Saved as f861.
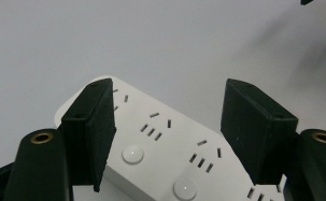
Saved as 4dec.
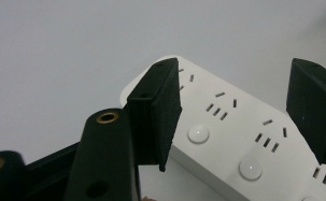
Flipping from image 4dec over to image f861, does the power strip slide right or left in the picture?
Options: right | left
left

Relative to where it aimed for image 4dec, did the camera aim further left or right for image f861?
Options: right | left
right

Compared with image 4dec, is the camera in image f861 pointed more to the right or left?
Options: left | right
right

